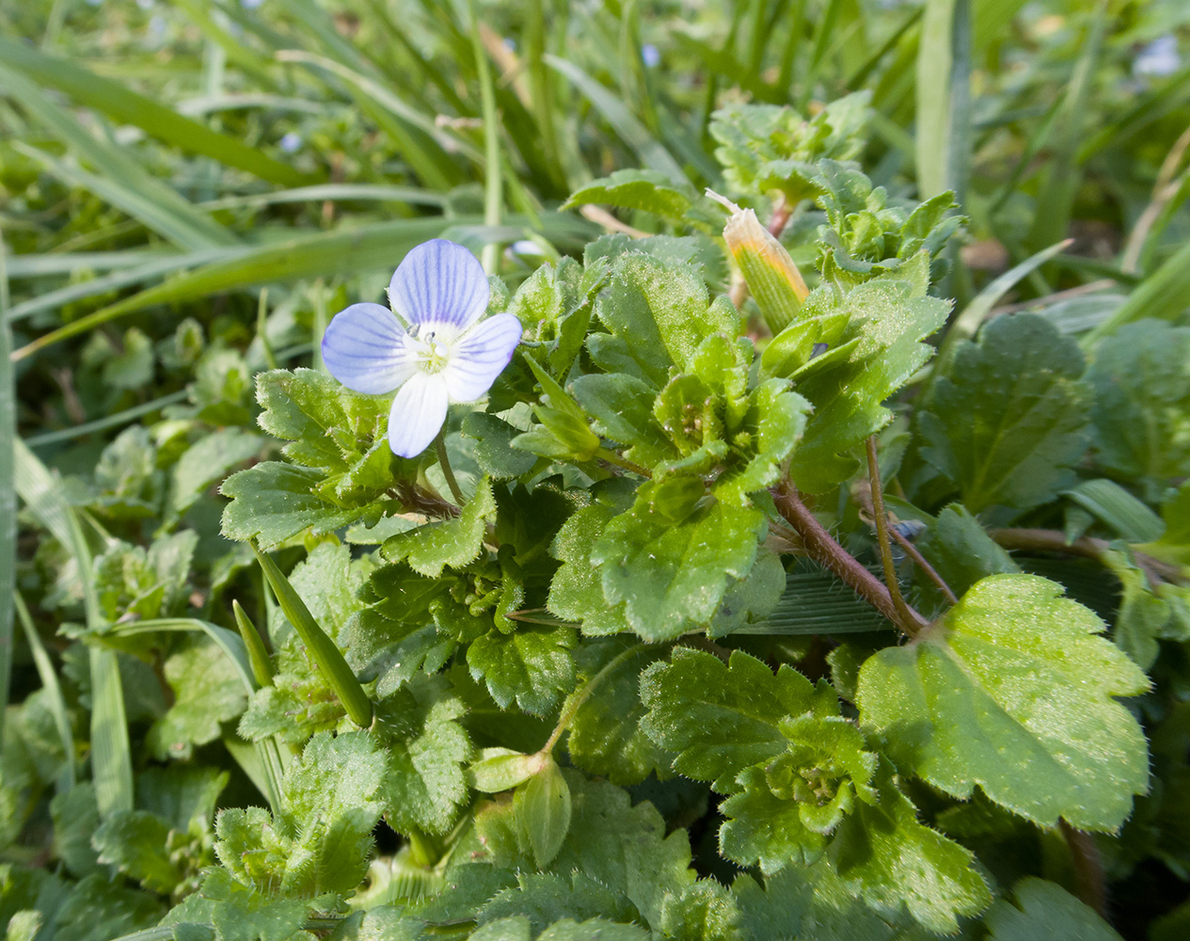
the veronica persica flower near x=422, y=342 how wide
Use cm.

Close to 1 centimeter.

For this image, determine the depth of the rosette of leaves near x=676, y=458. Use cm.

The depth is 5 centimeters.

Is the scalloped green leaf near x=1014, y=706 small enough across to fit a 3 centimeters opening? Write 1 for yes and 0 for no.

1

